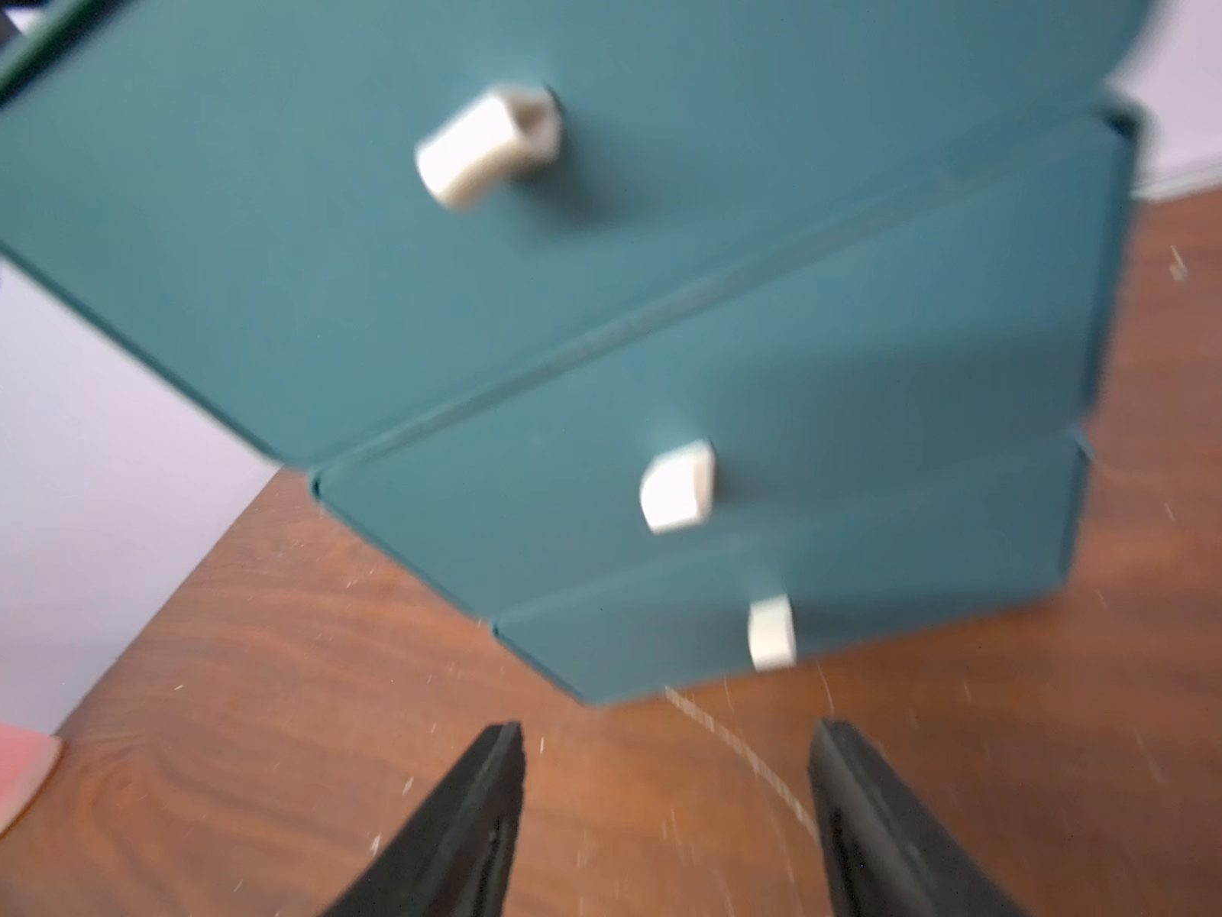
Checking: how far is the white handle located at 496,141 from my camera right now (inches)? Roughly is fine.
3 inches.
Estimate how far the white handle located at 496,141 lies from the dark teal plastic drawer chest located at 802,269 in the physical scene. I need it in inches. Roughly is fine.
2 inches.
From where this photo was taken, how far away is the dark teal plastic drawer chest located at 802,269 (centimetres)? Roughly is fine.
10 centimetres.
